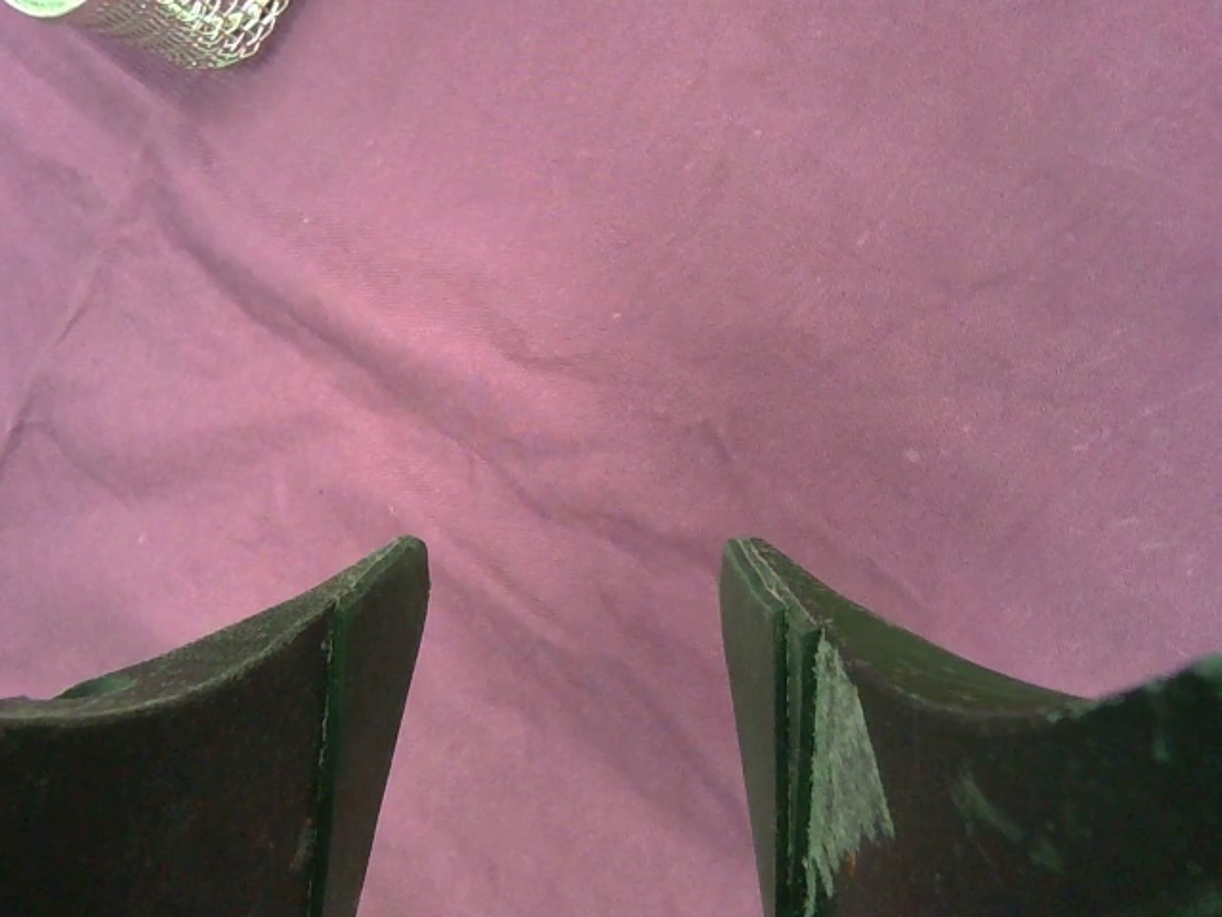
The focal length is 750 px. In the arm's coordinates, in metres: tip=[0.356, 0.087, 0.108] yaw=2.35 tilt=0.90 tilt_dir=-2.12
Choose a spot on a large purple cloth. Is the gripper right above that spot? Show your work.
Large purple cloth: at (579, 295)
Where the gripper would land: (661, 516)
Error right in the picture ≈ -0.026 m
Error up in the picture ≈ 0.069 m
Picture right, in the arm's axes = (cos(yaw), sin(yaw)) = (cos(2.35), sin(2.35)) = (-0.703, 0.711)
Picture up, in the arm's axes = (-sin(yaw), cos(yaw)) = (-0.711, -0.703)
Move = error right × picture right + error up × picture up = -0.026 × (-0.703, 0.711) + 0.069 × (-0.711, -0.703) = (-0.031, -0.067) m
Goal = tip + move = (0.356, 0.087) + (-0.031, -0.067) = (0.325, 0.020) m
Length of the move = √((-0.031)² + (-0.067)²) = 0.074 m
Lined up (within 0.02 m)? 0.074 ≥ 0.02, so no
